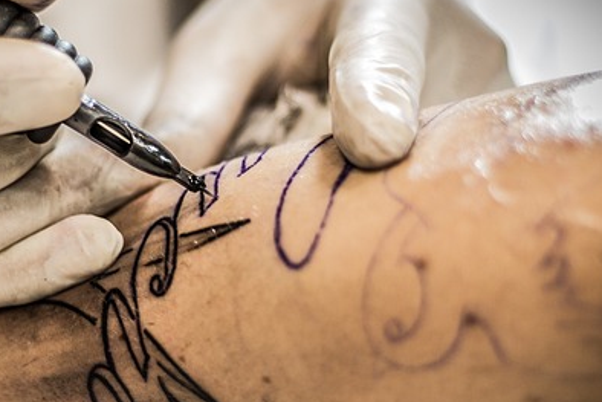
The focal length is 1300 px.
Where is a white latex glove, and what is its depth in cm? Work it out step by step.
Position in the image: (330, 38)
Endpoints: (168, 60), (480, 20)
Size in pixels = sqrt((480 - 168)^2 + (60 - 20)^2) = 315 px
Real size ≈ 9.6 cm
Depth = focal length * real size / size in pixels = 1300 * 9.6 / 315 = 39.6 cm
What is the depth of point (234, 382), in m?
0.305
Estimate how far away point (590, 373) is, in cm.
27.6
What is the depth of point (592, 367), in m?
0.275
